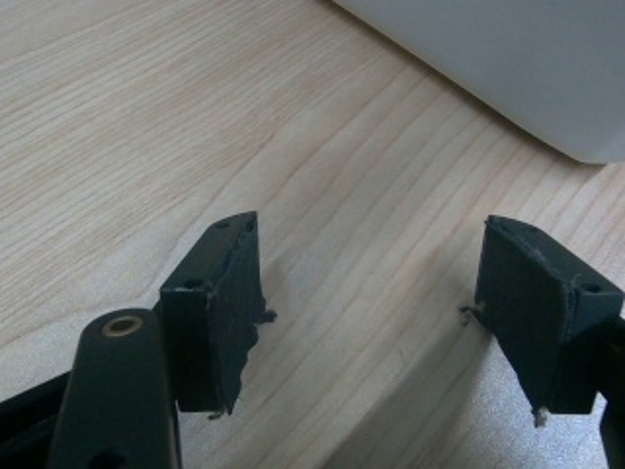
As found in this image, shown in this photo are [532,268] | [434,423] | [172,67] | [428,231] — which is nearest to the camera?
[532,268]

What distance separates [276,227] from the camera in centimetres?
11.6

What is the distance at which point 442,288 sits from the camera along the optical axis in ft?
0.352

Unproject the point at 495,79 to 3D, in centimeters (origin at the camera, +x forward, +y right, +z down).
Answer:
(11.8, 5.2, -4.4)

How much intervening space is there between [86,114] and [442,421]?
0.134 metres

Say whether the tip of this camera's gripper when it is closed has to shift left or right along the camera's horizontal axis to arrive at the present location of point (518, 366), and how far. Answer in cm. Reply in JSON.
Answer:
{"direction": "right", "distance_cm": 2.4}

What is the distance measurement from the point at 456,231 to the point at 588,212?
0.039m

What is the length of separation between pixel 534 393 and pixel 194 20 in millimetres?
156

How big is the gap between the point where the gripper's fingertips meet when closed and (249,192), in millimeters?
39

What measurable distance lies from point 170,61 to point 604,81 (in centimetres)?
12.8

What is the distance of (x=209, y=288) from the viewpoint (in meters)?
0.066

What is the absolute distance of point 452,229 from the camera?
0.114m

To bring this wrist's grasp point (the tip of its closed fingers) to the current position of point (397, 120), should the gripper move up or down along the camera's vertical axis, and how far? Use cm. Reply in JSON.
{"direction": "up", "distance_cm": 4.3}

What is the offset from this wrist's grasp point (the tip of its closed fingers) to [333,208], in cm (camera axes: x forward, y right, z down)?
(0.5, -0.9, -1.5)

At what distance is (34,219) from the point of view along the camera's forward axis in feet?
0.392

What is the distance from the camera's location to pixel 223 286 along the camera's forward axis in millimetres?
70

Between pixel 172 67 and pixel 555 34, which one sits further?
pixel 172 67

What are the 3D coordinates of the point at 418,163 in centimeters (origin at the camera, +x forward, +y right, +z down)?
(12.4, 3.2, -2.1)

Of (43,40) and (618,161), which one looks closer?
(618,161)

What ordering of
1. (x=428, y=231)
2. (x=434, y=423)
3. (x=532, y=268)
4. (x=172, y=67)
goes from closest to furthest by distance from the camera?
(x=532, y=268)
(x=434, y=423)
(x=428, y=231)
(x=172, y=67)

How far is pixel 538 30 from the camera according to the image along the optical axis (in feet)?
0.323

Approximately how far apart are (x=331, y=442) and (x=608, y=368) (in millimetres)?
57

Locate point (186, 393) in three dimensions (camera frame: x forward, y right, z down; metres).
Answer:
(0.071, -0.021, 0.026)

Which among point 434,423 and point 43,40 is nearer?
point 434,423

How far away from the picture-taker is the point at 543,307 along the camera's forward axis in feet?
0.226

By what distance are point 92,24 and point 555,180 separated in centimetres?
16.4

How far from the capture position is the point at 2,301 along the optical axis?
109 mm
